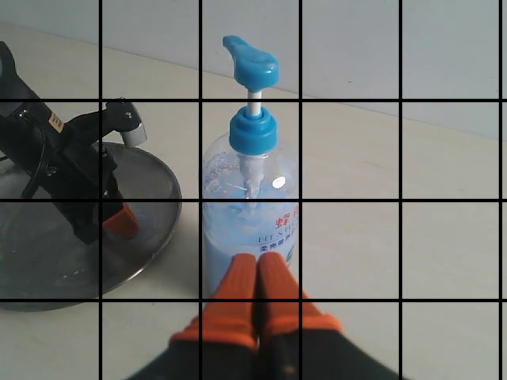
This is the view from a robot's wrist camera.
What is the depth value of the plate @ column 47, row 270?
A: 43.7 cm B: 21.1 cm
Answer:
A
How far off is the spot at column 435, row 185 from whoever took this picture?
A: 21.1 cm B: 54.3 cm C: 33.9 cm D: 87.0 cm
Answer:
B
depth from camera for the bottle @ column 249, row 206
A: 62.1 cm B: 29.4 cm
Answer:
B
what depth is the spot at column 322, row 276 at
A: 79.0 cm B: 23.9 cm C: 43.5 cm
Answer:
C
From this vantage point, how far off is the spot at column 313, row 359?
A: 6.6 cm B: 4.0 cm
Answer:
A
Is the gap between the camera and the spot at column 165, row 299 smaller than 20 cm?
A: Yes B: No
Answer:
B
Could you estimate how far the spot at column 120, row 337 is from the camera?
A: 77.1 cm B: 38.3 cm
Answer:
B
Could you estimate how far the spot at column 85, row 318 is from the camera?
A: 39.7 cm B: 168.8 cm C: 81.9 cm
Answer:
A
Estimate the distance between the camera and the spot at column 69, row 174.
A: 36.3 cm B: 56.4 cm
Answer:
A
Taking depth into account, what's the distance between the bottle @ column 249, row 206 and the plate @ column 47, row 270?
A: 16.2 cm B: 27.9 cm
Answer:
B
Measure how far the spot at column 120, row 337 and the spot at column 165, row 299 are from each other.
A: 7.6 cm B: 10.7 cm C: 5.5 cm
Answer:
C
